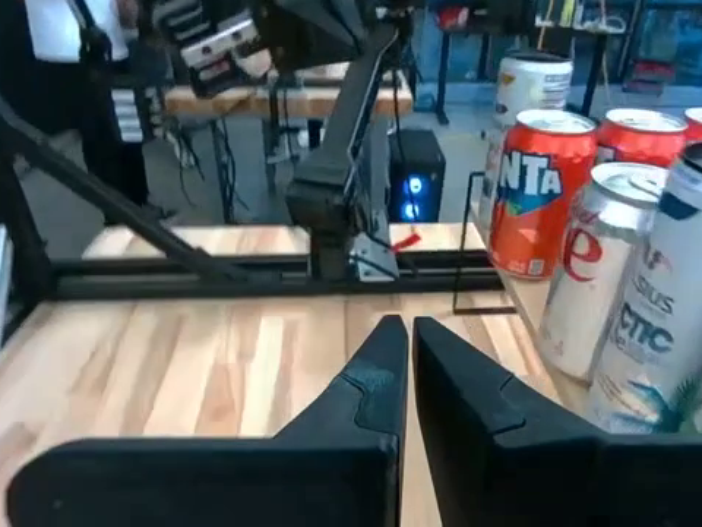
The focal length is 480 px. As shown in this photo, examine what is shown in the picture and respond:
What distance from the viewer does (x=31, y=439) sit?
0.43m

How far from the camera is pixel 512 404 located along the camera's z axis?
0.06 metres

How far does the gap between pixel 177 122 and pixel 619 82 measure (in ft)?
14.24

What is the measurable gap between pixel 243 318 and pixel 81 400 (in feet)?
0.60

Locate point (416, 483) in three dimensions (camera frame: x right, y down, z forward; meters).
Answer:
(0.054, 0.181, 0.388)

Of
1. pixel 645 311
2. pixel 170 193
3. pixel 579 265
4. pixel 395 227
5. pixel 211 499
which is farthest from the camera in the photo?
pixel 170 193

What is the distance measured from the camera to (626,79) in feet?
14.15

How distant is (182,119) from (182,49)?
5.028 ft

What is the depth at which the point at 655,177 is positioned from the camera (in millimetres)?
246

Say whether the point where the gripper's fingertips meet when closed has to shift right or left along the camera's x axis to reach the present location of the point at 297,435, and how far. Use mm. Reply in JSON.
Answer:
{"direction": "left", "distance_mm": 22}

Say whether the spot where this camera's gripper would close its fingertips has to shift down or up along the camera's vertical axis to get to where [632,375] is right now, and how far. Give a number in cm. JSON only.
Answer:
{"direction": "down", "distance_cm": 3.4}

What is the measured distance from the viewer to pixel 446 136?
3485 mm

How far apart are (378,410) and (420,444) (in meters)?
0.39

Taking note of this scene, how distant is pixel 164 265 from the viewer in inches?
24.85

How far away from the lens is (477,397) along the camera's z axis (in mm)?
67

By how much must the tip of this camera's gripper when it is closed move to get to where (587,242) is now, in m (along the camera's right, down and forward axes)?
(0.108, -0.028, 0.133)

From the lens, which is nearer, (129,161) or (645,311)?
(645,311)

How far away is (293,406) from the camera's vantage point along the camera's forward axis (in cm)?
45.9

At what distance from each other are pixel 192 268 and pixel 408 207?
1.54 meters

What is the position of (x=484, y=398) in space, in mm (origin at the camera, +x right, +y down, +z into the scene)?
(19, 19, 67)

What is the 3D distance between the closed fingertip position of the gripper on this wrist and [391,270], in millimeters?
503

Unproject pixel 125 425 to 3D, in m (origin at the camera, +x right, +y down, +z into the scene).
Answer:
(-0.207, 0.148, 0.443)

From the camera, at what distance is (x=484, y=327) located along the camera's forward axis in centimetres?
55.3

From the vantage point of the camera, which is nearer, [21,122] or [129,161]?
[21,122]

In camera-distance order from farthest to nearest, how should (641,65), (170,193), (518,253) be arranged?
(641,65) > (170,193) > (518,253)

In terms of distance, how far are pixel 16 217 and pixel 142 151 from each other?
1.52 metres

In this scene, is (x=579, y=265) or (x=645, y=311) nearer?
(x=645, y=311)
